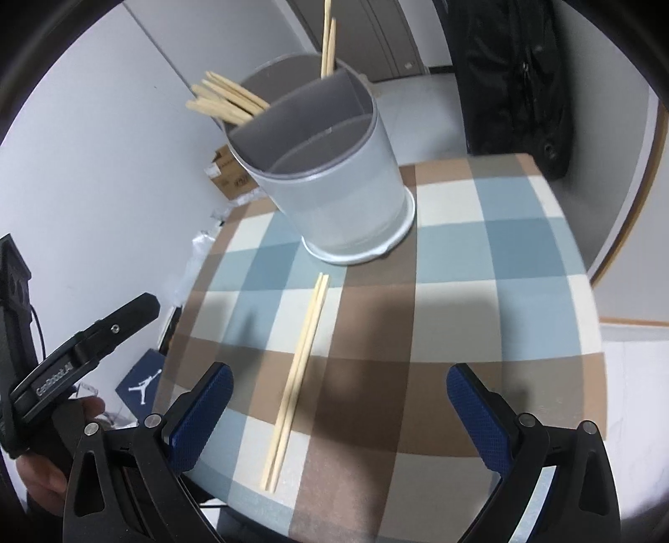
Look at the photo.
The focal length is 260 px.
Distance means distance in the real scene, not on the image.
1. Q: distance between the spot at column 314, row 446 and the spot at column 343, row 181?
17.8 cm
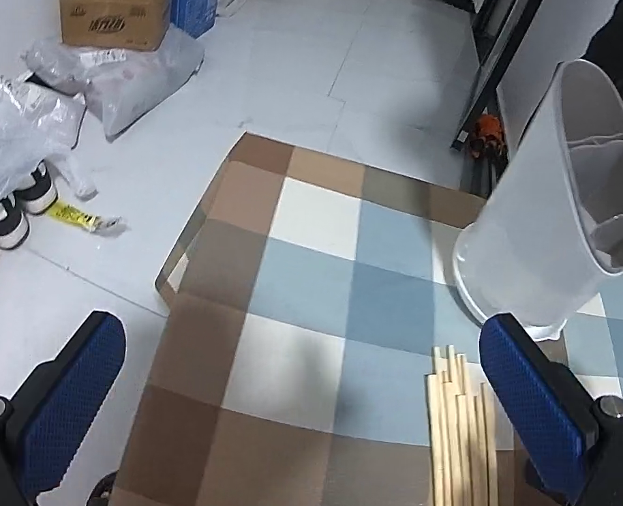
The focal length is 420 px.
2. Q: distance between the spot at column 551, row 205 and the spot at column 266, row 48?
123.8 cm
